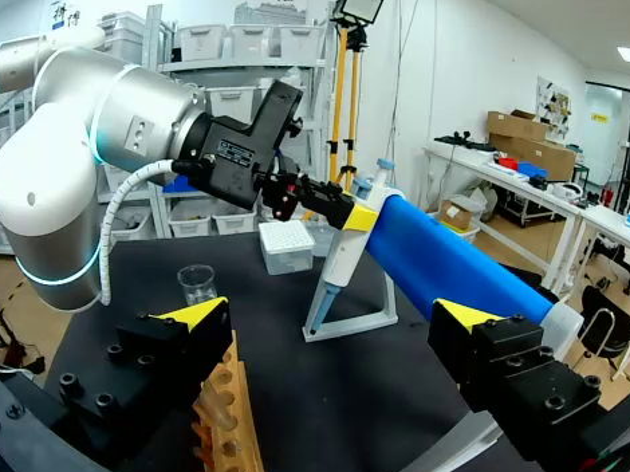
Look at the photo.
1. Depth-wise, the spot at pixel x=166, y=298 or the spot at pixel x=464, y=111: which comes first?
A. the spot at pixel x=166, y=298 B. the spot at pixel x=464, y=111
A
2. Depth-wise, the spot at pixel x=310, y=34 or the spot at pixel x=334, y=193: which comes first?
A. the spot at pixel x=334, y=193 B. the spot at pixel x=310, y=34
A
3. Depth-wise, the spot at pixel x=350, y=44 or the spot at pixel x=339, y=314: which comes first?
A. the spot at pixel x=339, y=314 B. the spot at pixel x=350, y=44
A
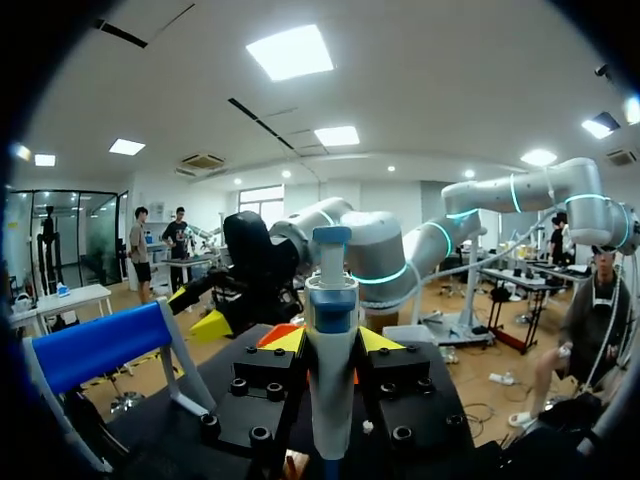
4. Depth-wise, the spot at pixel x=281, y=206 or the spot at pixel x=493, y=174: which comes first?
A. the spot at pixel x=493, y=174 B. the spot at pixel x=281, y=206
A
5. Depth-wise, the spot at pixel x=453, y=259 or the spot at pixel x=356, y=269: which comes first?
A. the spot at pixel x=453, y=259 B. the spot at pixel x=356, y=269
B
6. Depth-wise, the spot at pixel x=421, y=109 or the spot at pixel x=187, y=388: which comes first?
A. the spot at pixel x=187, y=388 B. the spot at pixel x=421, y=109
A
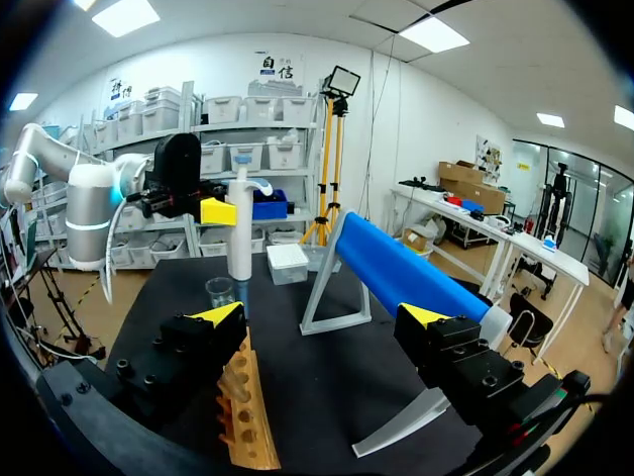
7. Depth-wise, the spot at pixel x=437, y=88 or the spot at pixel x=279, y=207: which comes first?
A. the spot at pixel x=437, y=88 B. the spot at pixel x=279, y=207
B
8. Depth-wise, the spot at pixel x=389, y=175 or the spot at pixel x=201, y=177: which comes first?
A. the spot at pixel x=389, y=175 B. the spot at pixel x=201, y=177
B
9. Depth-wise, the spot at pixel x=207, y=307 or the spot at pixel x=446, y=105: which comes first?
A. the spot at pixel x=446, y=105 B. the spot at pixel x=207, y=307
B
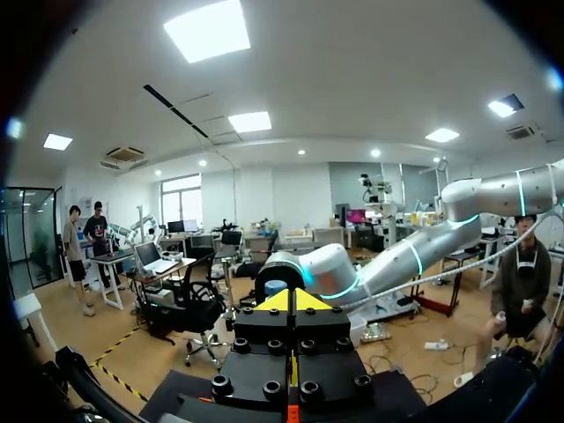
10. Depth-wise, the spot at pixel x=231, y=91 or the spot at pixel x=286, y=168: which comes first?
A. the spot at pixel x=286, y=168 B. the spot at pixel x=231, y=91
B
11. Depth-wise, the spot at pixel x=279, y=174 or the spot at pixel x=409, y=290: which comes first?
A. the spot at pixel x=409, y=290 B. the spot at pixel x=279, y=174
A
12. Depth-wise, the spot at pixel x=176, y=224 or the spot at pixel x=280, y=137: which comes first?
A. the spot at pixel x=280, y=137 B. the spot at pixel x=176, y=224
A
